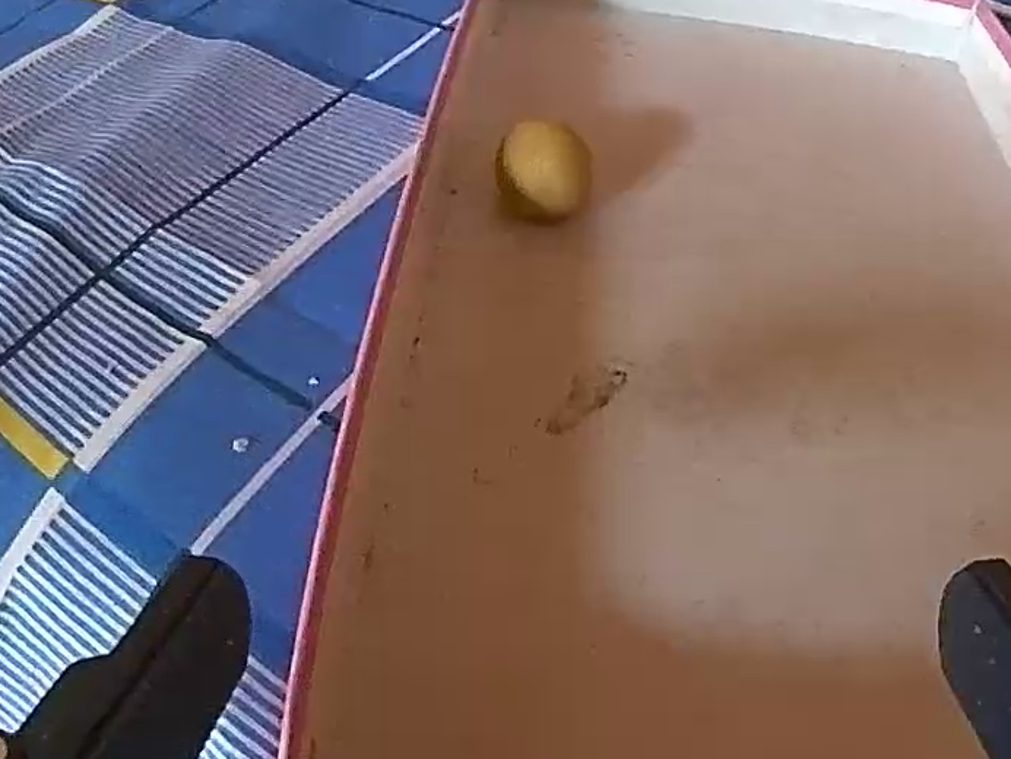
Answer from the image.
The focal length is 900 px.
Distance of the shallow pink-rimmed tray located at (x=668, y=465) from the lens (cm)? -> 18.6 cm
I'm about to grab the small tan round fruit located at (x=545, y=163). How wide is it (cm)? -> 2.3 cm
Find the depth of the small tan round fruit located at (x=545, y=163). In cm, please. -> 22.0 cm
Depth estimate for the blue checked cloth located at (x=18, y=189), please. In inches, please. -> 8.9 in
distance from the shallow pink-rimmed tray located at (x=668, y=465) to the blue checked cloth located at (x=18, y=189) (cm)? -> 20.2 cm
